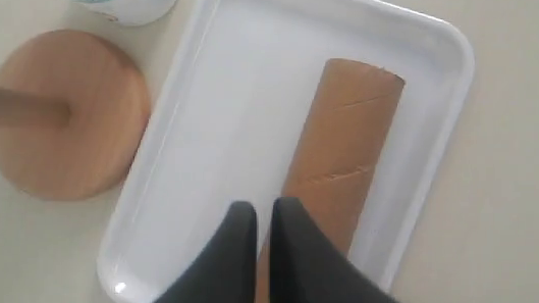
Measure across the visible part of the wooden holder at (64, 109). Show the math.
Real size ≈ 12.1 cm
Opposite edges: (19, 48), (81, 198)
Size in the image = √((81 − 19)² + (198 − 48)²) = 162 px
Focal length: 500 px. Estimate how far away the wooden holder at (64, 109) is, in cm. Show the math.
Depth = focal length × real size / size in the image = 500 × 12.1 / 162 = 37.3 cm
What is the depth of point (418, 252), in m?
0.33
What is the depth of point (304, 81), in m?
0.35
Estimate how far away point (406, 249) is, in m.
0.33
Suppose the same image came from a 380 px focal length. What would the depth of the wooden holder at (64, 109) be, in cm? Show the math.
Depth = focal length × real size / size in the image = 380 × 12.1 / 162 = 28.4 cm
